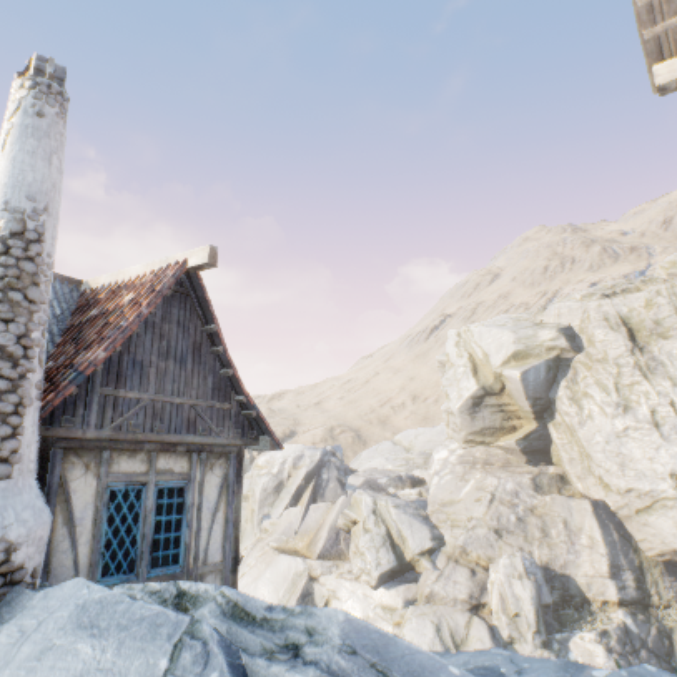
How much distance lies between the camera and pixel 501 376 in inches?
1425

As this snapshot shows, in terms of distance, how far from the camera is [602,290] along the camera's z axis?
37434 mm

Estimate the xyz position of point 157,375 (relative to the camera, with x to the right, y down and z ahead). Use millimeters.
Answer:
(-2856, 554, 8017)

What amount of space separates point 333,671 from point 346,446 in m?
51.1

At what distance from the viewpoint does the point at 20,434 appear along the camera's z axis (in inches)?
224

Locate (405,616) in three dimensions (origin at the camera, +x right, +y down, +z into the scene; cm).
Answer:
(296, 1348, 2793)

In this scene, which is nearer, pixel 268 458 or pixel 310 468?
pixel 310 468

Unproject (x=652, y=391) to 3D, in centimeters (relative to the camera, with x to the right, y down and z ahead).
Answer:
(1596, 257, 3065)

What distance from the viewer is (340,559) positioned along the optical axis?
1241 inches

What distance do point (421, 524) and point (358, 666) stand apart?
28.0 m

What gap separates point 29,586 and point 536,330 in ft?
113

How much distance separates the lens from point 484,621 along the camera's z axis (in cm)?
2689

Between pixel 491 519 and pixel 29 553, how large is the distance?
29291 mm

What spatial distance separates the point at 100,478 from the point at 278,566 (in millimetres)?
26574

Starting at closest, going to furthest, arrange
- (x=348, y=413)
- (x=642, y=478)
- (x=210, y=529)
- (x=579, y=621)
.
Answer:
1. (x=210, y=529)
2. (x=579, y=621)
3. (x=642, y=478)
4. (x=348, y=413)

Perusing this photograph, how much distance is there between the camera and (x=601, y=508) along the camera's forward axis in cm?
3061

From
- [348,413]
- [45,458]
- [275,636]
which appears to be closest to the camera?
[275,636]

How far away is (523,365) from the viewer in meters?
35.2

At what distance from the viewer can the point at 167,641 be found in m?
4.65

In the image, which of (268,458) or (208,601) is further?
(268,458)

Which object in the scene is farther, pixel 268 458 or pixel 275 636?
pixel 268 458

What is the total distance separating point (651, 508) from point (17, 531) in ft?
101

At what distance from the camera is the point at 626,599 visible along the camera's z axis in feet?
89.5
